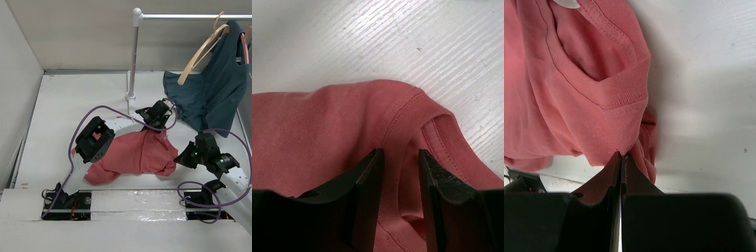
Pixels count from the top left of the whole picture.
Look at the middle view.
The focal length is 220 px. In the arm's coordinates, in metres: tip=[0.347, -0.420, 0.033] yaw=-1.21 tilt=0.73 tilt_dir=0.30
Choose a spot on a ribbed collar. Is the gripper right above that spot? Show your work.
Ribbed collar: at (452, 142)
Going straight down, the gripper lands at: (400, 152)
Offset right in the image ≈ 0.037 m
Offset up in the image ≈ 0.005 m
Image right, in the arm's axes = (cos(yaw), sin(yaw)) = (cos(-1.21), sin(-1.21)) = (0.353, -0.936)
Image up, in the arm's axes = (-sin(yaw), cos(yaw)) = (0.936, 0.353)
Move = offset right × image right + offset up × image up = 0.037 × (0.353, -0.936) + 0.005 × (0.936, 0.353) = (0.018, -0.033) m
Goal = tip + move = (0.347, -0.420) + (0.018, -0.033) = (0.365, -0.453) m
Length of the move = √(0.018² + (-0.033)²) = 0.038 m
Lined up (within 0.02 m)? 0.038 ≥ 0.02, so no
